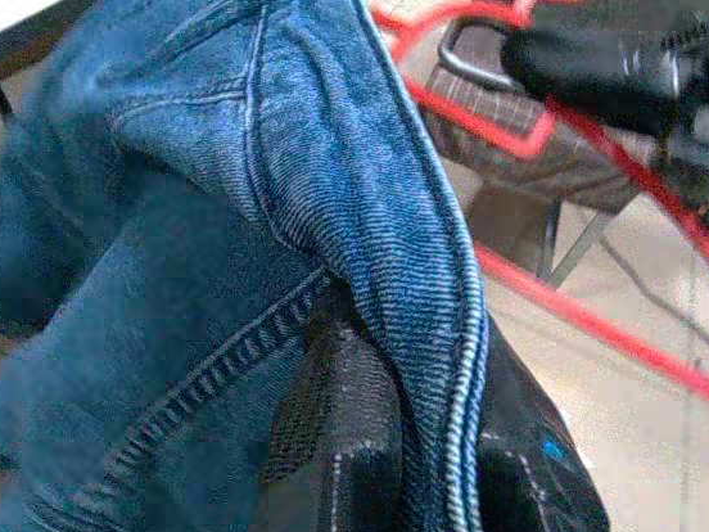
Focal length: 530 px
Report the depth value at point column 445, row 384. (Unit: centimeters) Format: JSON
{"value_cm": 6.4}

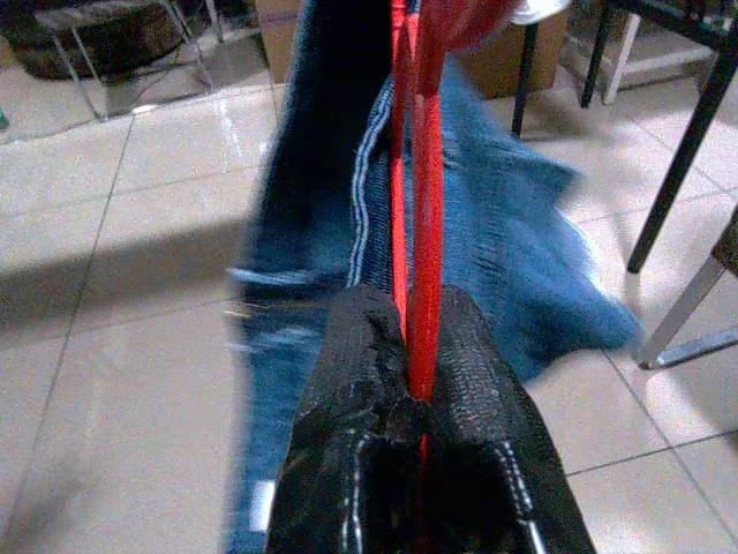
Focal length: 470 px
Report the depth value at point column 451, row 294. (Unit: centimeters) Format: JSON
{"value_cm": 8.3}

